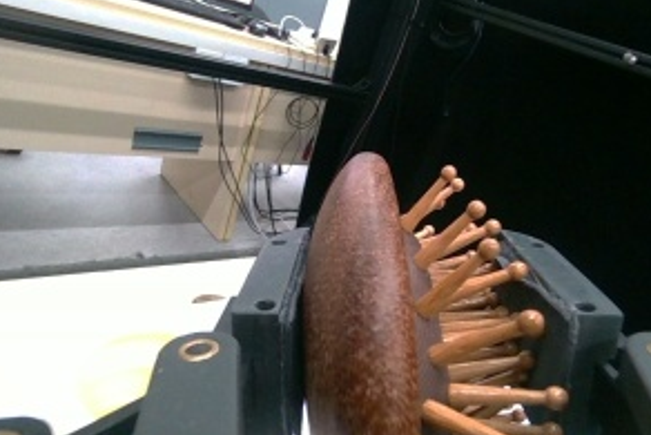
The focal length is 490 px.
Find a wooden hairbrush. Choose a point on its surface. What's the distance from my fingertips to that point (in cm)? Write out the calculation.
Where the fingertips would meet: pixel (394, 273), depth ≈ 11.4 cm
Wooden hairbrush: pixel (442, 395), depth ≈ 8.5 cm
Forward = object depth - fingertip depth = 8.5 - 11.4 = -2.9 cm
Right of the fingertips ≈ 0.6 cm
Down from the fingertips ≈ 2.0 cm
Distance = √(forward² + right² + down²) = √((-2.9)² + 0.6² + 2.0²) = 3.6 cm
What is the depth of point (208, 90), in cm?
147.3
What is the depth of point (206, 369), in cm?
6.7
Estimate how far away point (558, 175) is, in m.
1.23
